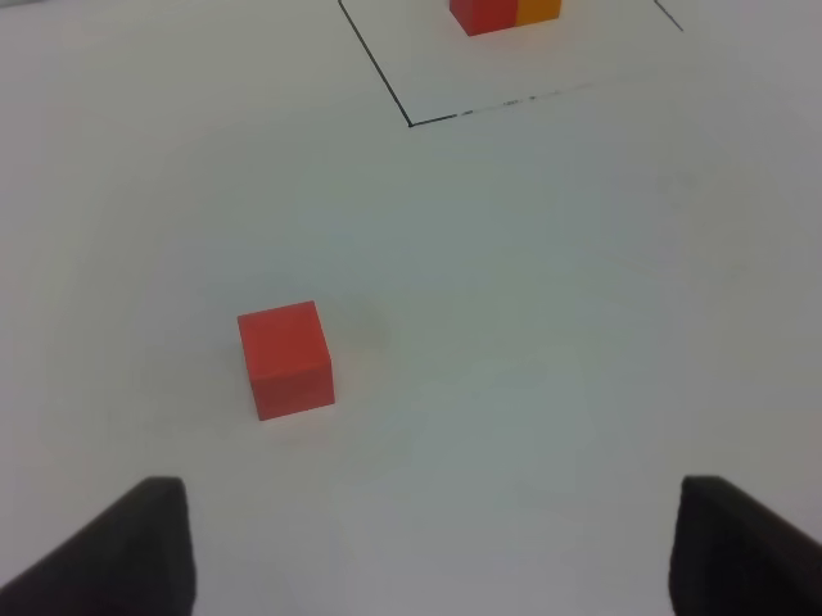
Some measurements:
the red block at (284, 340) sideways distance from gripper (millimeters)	left by 68
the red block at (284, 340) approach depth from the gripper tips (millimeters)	248
